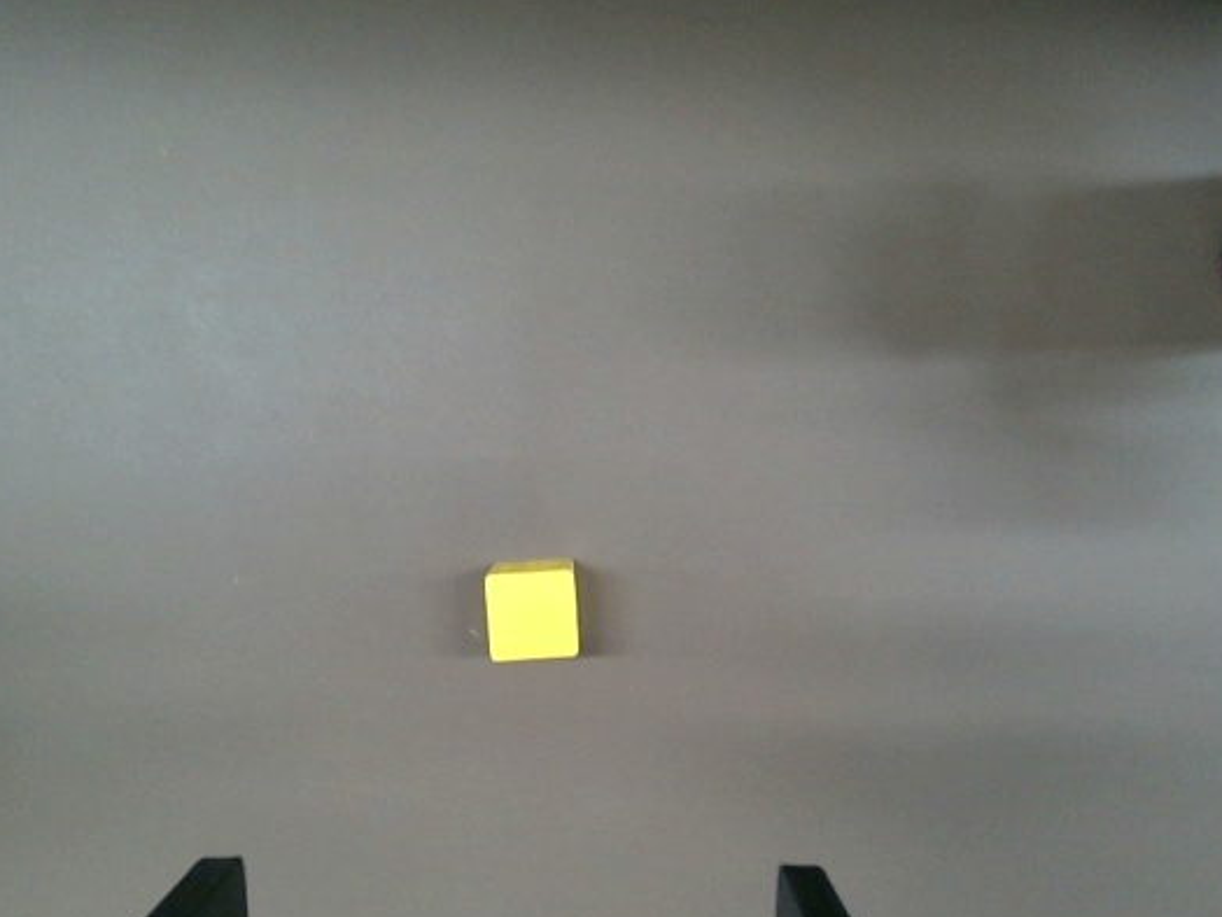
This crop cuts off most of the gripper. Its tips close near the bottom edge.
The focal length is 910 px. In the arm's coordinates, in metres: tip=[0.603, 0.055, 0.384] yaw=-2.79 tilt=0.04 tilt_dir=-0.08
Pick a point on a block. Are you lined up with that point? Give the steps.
Block: pixel (530, 610)
Spot straight below the gripper: (578, 607)
Gap right in the picture ≈ -0.027 m
Gap up in the picture ≈ -0.002 m
Picture right, in the arm's axes = (cos(yaw), sin(yaw)) = (cos(-2.79), sin(-2.79)) = (-0.939, -0.344)
Picture up, in the arm's axes = (-sin(yaw), cos(yaw)) = (0.344, -0.939)
Move = gap right × picture right + gap up × picture up = -0.027 × (-0.939, -0.344) + (-0.002) × (0.344, -0.939) = (0.025, 0.011) m
Goal = tip + move = (0.603, 0.055) + (0.025, 0.011) = (0.628, 0.066) m
Distance to move = √(0.025² + 0.011²) = 0.027 m
Lined up (within 0.02 m)? 0.027 ≥ 0.02, so no
